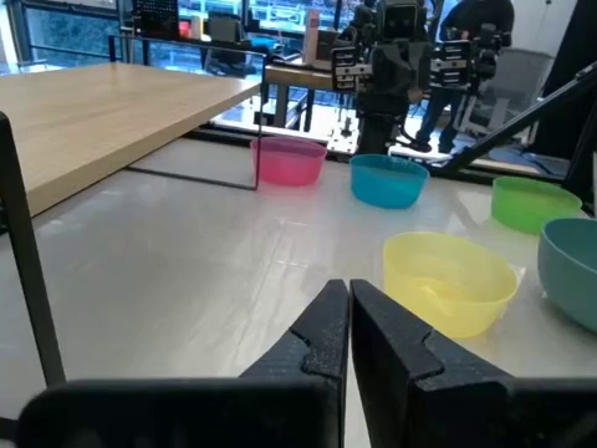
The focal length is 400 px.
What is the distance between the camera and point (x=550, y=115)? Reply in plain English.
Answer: Roughly 787 millimeters from the viewpoint.
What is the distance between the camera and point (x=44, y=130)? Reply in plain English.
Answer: Roughly 256 millimeters from the viewpoint.
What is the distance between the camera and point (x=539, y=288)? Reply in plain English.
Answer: Roughly 455 millimeters from the viewpoint.
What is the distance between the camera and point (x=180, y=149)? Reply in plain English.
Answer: Roughly 767 millimeters from the viewpoint.
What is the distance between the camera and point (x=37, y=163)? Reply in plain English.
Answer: Roughly 210 millimeters from the viewpoint.
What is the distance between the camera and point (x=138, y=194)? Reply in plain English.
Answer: Roughly 561 millimeters from the viewpoint.
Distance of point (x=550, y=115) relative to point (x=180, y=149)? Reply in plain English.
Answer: Approximately 730 millimeters.
